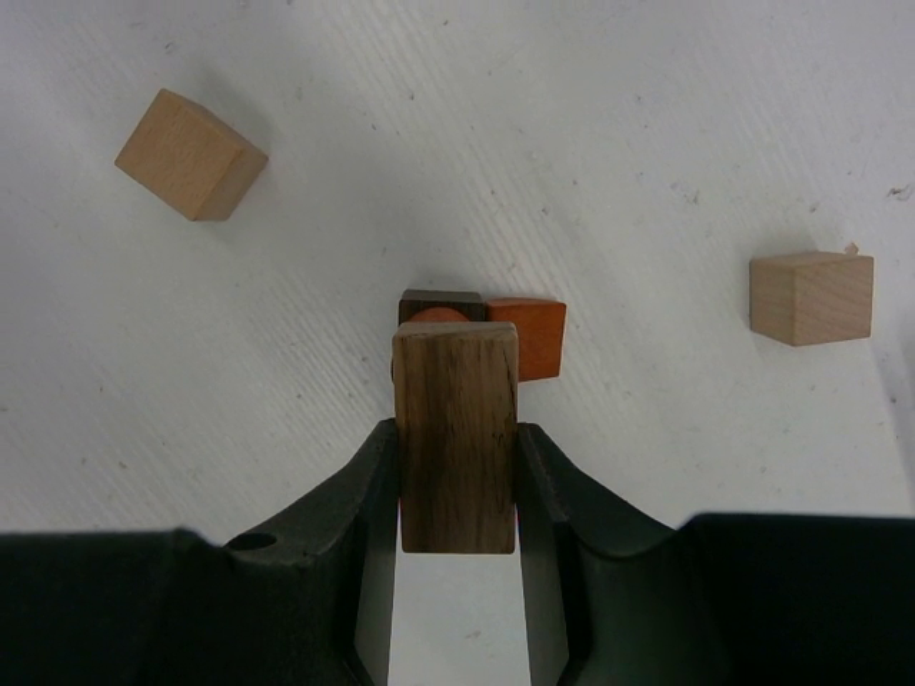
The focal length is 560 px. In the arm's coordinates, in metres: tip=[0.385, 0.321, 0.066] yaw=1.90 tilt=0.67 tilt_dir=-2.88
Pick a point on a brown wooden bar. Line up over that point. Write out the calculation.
Brown wooden bar: pixel (456, 386)
Going straight down, the gripper lands at: (463, 419)
Error right in the picture ~ -0.002 m
Error up in the picture ~ 0.013 m
Picture right, in the arm's axes = (cos(yaw), sin(yaw)) = (cos(1.90), sin(1.90)) = (-0.323, 0.946)
Picture up, in the arm's axes = (-sin(yaw), cos(yaw)) = (-0.946, -0.323)
Move = error right * picture right + error up * picture up = -0.002 * (-0.323, 0.946) + 0.013 * (-0.946, -0.323) = (-0.012, -0.006) m
Target = tip + move = (0.385, 0.321) + (-0.012, -0.006) = (0.373, 0.315) m
Length of the move = sqrt((-0.012)**2 + (-0.006)**2) = 0.013 m
Lined up before the move (within 0.02 m)? 0.013 < 0.02, so yes
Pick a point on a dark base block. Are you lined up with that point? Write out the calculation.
Dark base block: pixel (436, 303)
Going straight down, the gripper lands at: (463, 419)
Error right in the picture ~ -0.007 m
Error up in the picture ~ 0.025 m
Picture right, in the arm's axes = (cos(yaw), sin(yaw)) = (cos(1.90), sin(1.90)) = (-0.323, 0.946)
Picture up, in the arm's axes = (-sin(yaw), cos(yaw)) = (-0.946, -0.323)
Move = error right * picture right + error up * picture up = -0.007 * (-0.323, 0.946) + 0.025 * (-0.946, -0.323) = (-0.021, -0.015) m
Target = tip + move = (0.385, 0.321) + (-0.021, -0.015) = (0.364, 0.306) m
Length of the move = sqrt((-0.021)**2 + (-0.015)**2) = 0.026 m
Lined up (within 0.02 m)? 0.026 >= 0.02, so no
